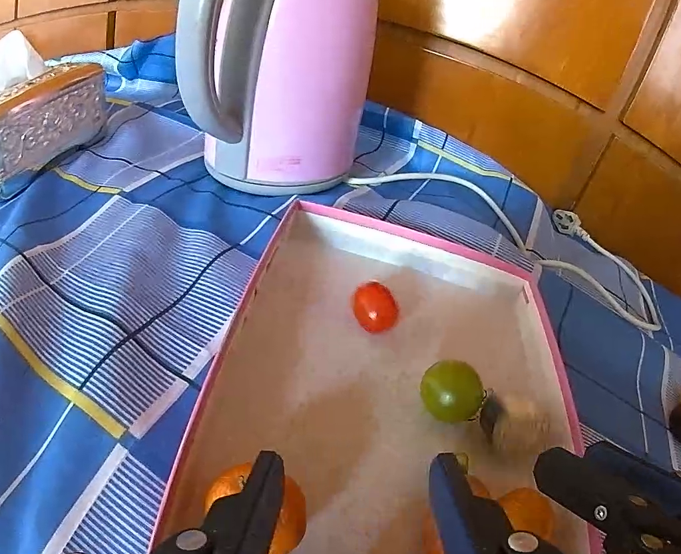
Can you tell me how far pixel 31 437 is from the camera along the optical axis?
0.468ft

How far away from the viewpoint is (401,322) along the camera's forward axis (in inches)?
10.00

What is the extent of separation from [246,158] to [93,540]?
0.287 m

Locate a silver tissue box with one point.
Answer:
(26,124)

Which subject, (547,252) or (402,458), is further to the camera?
(547,252)

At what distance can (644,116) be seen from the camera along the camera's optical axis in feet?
1.191

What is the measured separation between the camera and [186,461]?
134 mm

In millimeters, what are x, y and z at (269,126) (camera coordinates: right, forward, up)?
(-56, 307, 121)

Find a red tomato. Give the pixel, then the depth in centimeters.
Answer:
[375,307], 23.1 centimeters

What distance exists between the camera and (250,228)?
11.95 inches

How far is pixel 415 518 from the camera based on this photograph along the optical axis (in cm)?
15.7

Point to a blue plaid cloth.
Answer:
(46,317)

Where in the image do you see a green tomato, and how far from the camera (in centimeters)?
(452, 391), 19.0 centimeters

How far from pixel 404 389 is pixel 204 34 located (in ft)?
0.816

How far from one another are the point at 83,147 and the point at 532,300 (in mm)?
474

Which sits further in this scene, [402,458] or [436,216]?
[436,216]

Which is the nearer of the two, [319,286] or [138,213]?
[319,286]

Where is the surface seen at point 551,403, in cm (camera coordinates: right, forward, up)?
(12.6, 21.2, -7.1)

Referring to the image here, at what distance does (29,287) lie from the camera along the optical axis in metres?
0.212

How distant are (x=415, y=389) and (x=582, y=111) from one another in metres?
0.410

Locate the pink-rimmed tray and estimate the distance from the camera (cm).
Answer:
[226,357], 17.9 cm

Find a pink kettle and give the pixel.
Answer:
(285, 50)

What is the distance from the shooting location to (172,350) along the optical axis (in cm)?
20.3
